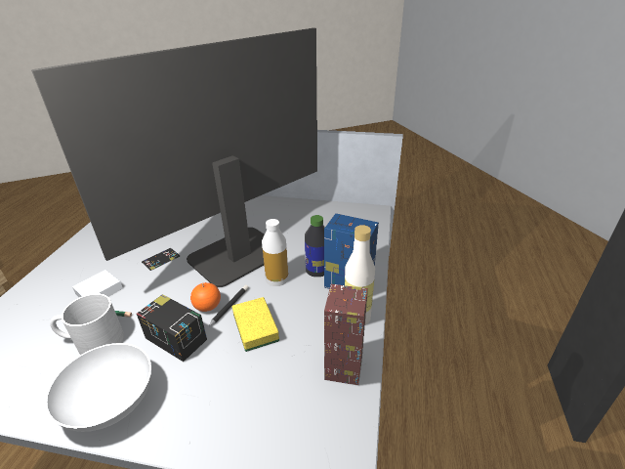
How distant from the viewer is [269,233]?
898mm

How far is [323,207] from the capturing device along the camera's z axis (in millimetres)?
1271

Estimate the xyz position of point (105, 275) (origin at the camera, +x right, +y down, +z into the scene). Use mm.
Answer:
(-503, 99, 973)

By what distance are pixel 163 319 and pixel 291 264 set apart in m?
0.360

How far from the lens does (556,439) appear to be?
1579mm

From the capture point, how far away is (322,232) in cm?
93.5

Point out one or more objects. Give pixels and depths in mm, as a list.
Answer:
- marker [229, 305]: 901 mm
- box [172, 326]: 765 mm
- mug [93, 330]: 763 mm
- monitor [187, 140]: 832 mm

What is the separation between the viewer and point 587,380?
1511mm

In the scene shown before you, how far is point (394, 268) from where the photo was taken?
8.092 feet

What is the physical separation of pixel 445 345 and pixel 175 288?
4.817 feet

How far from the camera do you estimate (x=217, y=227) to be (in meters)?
1.187

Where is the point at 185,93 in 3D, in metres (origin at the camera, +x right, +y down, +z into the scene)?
(-0.251, -0.278, 0.787)

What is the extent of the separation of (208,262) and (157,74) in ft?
1.545

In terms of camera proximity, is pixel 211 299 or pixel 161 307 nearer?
pixel 161 307

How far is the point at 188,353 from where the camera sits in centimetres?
79.4

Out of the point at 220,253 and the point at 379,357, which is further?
the point at 220,253

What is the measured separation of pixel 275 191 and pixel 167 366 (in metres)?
0.696

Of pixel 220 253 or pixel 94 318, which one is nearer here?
pixel 94 318
